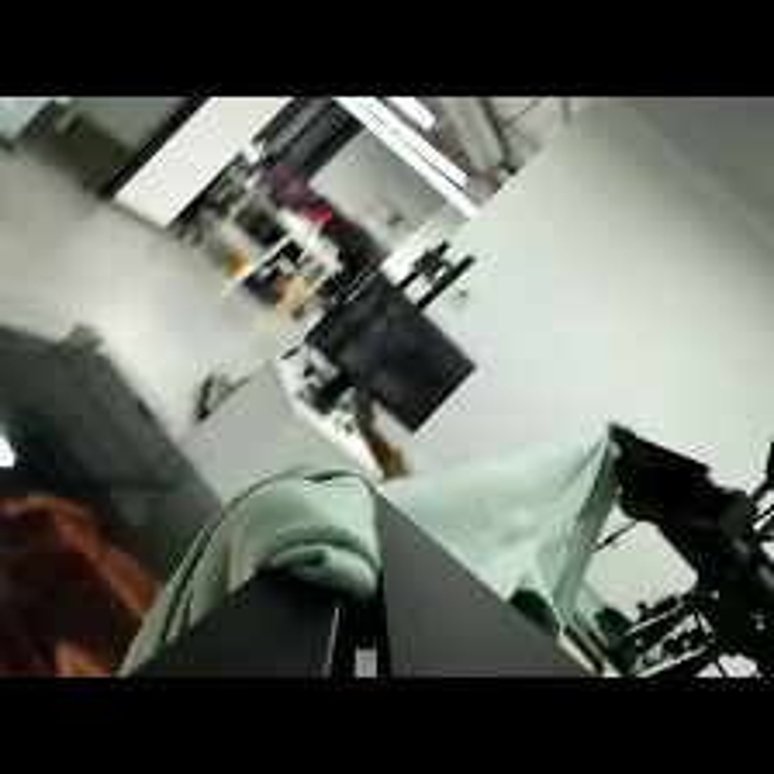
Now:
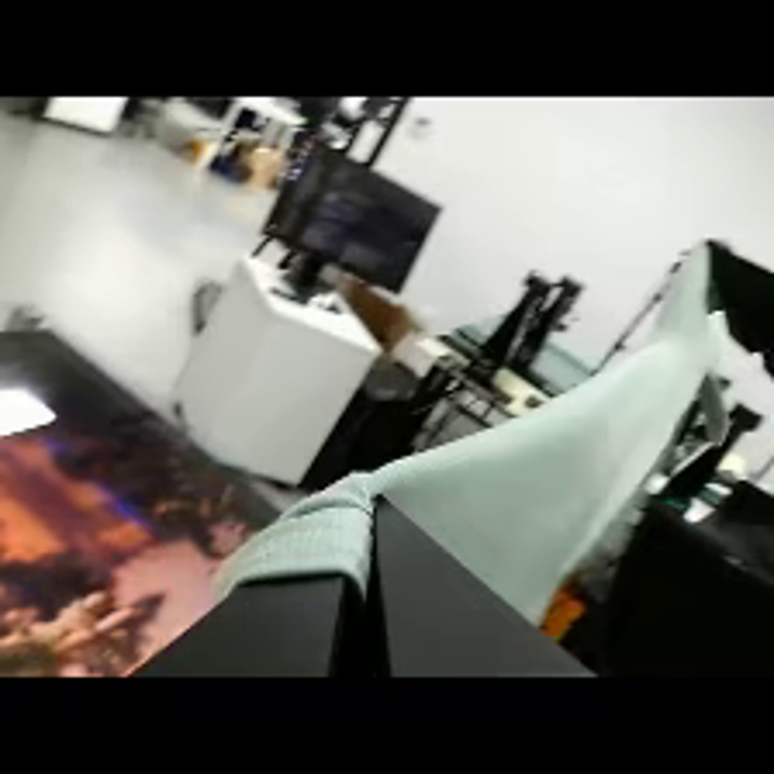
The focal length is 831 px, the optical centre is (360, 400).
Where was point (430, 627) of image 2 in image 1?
on the gripper
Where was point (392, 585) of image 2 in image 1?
on the gripper
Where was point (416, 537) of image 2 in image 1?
on the gripper
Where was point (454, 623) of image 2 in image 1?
on the gripper
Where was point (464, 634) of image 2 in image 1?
on the gripper
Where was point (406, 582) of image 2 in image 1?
on the gripper
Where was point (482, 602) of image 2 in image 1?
on the gripper
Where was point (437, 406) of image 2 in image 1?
hidden
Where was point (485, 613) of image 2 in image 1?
on the gripper
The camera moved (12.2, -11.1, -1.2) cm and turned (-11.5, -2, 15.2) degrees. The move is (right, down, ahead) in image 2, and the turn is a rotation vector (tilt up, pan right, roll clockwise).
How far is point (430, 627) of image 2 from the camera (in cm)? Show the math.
Same point in image 1: it moves with the camera, so can't triangulate
Depth ≈ 11.4 cm
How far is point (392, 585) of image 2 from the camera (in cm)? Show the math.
Same point in image 1: it moves with the camera, so can't triangulate
Depth ≈ 12.9 cm
